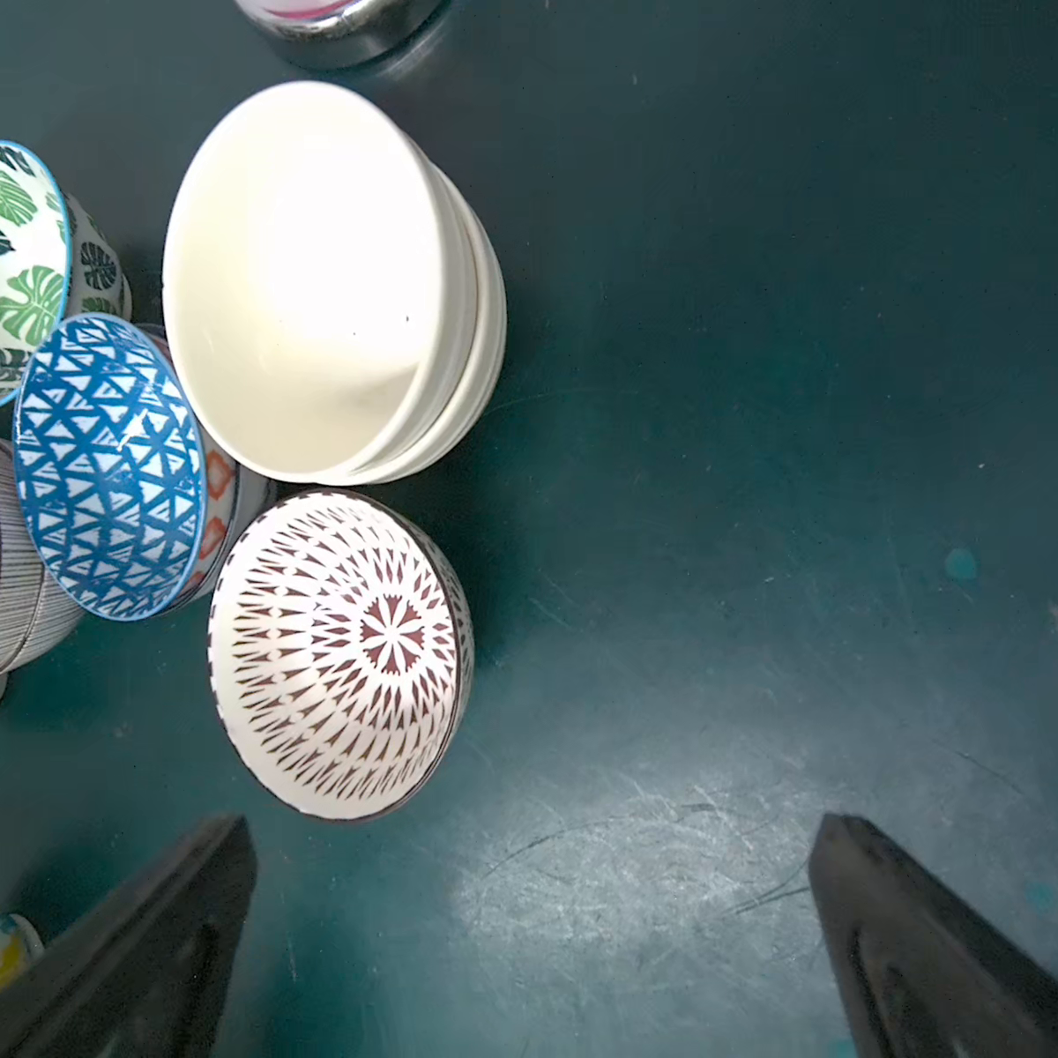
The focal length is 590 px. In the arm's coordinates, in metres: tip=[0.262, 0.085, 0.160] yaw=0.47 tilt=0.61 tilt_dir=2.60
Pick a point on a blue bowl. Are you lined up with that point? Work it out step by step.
Blue bowl: at (115, 450)
Where the gripper would land if lowered straight down: (646, 671)
Offset right in the image: about -0.246 m
Offset up in the image: about 0.088 m
Image right, in the arm's axes = (cos(yaw), sin(yaw)) = (cos(0.47), sin(0.47)) = (0.892, 0.453)
Image up, in the arm's axes = (-sin(yaw), cos(yaw)) = (-0.453, 0.892)
Move = offset right * image right + offset up * image up = -0.246 * (0.892, 0.453) + 0.088 * (-0.453, 0.892) = (-0.259, -0.033) m
New position = tip + move = (0.262, 0.085) + (-0.259, -0.033) = (0.003, 0.052) m
Distance to move = sqrt((-0.259)^2 + (-0.033)^2) = 0.261 m
Lined up (within 0.02 m)? 0.261 >= 0.02, so no
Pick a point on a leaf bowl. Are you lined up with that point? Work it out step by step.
Leaf bowl: at (16, 262)
Where the gripper would land if lowered straight down: (646, 671)
Offset right in the image: about -0.353 m
Offset up in the image: about 0.196 m
Image right, in the arm's axes = (cos(yaw), sin(yaw)) = (cos(0.47), sin(0.47)) = (0.892, 0.453)
Image up, in the arm's axes = (-sin(yaw), cos(yaw)) = (-0.453, 0.892)
Move = offset right * image right + offset up * image up = -0.353 * (0.892, 0.453) + 0.196 * (-0.453, 0.892) = (-0.404, 0.015) m
New position = tip + move = (0.262, 0.085) + (-0.404, 0.015) = (-0.142, 0.100) m
Distance to move = sqrt((-0.404)^2 + 0.015^2) = 0.404 m
Lined up (within 0.02 m)? 0.404 >= 0.02, so no
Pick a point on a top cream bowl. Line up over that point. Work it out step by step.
Top cream bowl: at (321, 270)
Where the gripper would land if lowered straight down: (646, 671)
Offset right in the image: about -0.125 m
Offset up in the image: about 0.152 m
Image right, in the arm's axes = (cos(yaw), sin(yaw)) = (cos(0.47), sin(0.47)) = (0.892, 0.453)
Image up, in the arm's axes = (-sin(yaw), cos(yaw)) = (-0.453, 0.892)
Move = offset right * image right + offset up * image up = -0.125 * (0.892, 0.453) + 0.152 * (-0.453, 0.892) = (-0.180, 0.079) m
New position = tip + move = (0.262, 0.085) + (-0.180, 0.079) = (0.082, 0.164) m
Distance to move = sqrt((-0.180)^2 + 0.079^2) = 0.197 m
Already lined up (within 0.02 m)? 0.197 >= 0.02, so no
